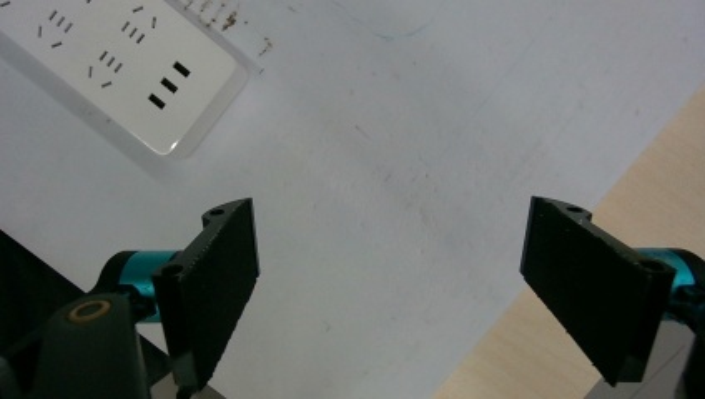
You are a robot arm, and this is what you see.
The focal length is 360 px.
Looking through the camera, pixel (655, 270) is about 6.5 cm away.
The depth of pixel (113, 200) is 28.0 cm.
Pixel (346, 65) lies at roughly 27.4 cm from the camera.
